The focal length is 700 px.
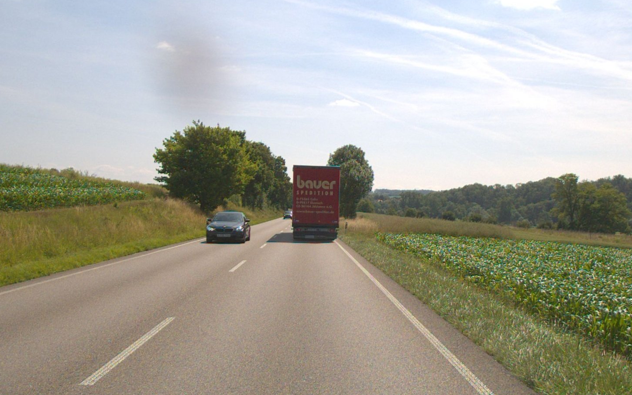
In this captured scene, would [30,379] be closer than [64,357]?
Yes

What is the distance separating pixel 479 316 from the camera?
33.6 feet

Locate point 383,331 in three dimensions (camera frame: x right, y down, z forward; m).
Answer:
(0.89, 1.67, 9.20)

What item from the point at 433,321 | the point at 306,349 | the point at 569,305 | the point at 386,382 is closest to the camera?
the point at 386,382

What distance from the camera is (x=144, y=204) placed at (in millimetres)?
49395

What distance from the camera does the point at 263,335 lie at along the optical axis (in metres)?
8.71

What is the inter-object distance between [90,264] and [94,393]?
14200mm

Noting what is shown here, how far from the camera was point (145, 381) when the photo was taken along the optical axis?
246 inches

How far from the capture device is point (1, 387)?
606cm

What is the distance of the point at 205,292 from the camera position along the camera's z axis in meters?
13.4

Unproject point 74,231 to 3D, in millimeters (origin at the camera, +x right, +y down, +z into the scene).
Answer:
(-9191, 1254, 26884)

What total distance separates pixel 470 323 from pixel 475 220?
53.3 metres

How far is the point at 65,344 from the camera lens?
807 centimetres

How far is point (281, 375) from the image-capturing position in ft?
21.6

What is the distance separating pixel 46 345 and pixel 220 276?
863cm

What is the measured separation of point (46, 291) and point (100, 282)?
1.77 m

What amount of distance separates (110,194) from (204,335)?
38.0 m

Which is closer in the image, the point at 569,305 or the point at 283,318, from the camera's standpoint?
the point at 283,318

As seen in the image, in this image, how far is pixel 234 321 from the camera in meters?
9.87

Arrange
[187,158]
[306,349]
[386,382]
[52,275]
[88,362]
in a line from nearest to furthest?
[386,382] < [88,362] < [306,349] < [52,275] < [187,158]

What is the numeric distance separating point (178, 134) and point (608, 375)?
206 ft

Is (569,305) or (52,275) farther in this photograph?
(52,275)

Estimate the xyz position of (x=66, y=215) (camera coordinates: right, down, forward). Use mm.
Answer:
(-10567, 738, 29981)
